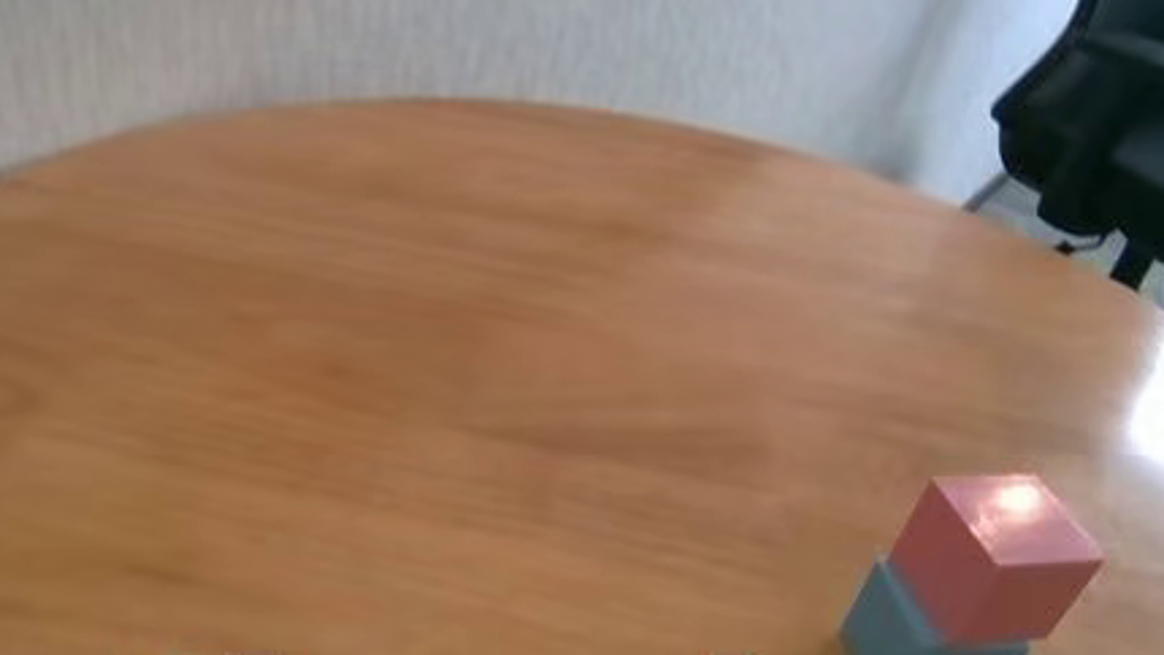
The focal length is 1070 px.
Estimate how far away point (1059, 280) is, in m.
0.485
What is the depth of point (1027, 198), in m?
2.276
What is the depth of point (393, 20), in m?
0.629
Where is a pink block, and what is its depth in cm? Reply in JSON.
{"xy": [994, 558], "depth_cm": 24.3}
